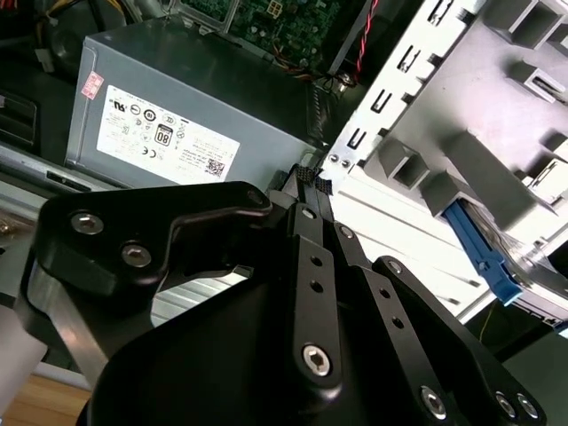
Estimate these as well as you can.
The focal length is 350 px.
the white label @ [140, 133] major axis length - 7.7 cm
